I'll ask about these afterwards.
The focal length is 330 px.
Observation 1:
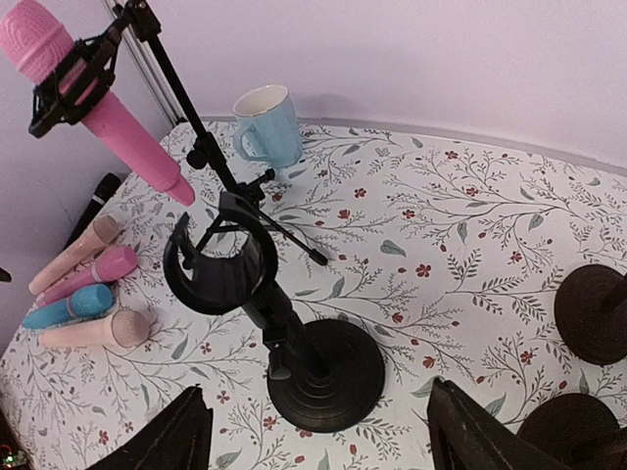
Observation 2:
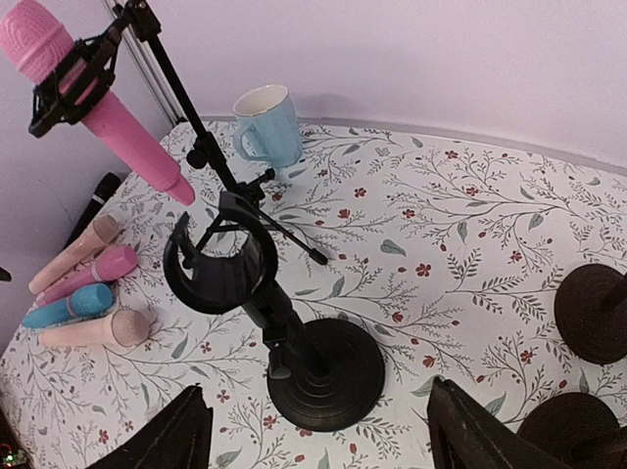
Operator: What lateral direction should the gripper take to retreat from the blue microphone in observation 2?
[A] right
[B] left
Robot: [A]
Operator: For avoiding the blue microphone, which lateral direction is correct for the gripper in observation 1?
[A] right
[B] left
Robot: [A]
